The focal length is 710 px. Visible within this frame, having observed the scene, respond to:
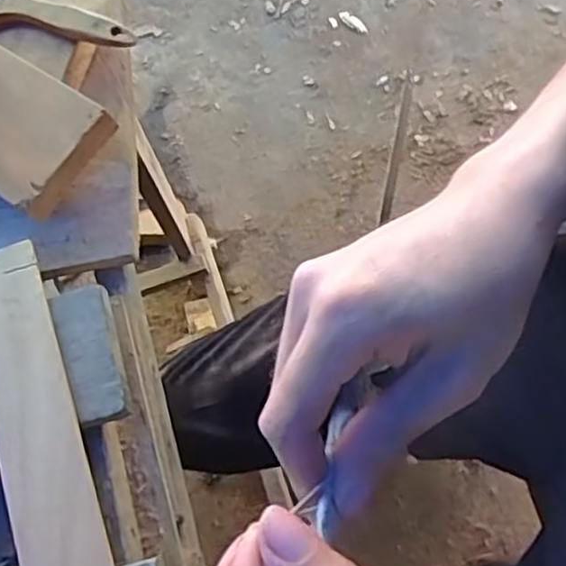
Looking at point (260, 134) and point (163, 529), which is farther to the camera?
point (260, 134)

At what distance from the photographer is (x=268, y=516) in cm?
22.1

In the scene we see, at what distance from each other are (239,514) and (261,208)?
0.48 metres

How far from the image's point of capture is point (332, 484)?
10.24 inches

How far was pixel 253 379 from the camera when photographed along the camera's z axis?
579 mm

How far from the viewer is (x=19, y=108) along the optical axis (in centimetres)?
45.3

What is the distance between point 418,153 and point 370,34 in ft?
0.84

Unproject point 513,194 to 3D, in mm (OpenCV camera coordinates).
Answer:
(88, -34, 275)

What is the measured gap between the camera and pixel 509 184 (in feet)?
0.91

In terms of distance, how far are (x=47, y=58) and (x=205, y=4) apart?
887mm

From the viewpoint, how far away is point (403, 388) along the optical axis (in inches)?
10.25

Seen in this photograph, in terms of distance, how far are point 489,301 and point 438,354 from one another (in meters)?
0.03

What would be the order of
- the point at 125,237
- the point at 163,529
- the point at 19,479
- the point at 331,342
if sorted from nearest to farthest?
1. the point at 331,342
2. the point at 19,479
3. the point at 163,529
4. the point at 125,237

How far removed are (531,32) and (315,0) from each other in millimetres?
391

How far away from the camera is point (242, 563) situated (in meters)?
0.22

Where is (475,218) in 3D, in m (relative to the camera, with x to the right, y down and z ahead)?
(0.072, -0.025, 0.270)

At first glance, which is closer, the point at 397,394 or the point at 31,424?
the point at 397,394

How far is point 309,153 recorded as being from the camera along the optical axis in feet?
3.95

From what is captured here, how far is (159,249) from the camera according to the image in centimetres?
104.8

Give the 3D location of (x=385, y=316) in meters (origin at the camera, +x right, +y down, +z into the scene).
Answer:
(0.035, 0.011, 0.244)

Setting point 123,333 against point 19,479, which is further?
point 123,333

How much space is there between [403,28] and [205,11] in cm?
36.9

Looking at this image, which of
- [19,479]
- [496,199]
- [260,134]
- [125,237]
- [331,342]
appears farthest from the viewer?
[260,134]
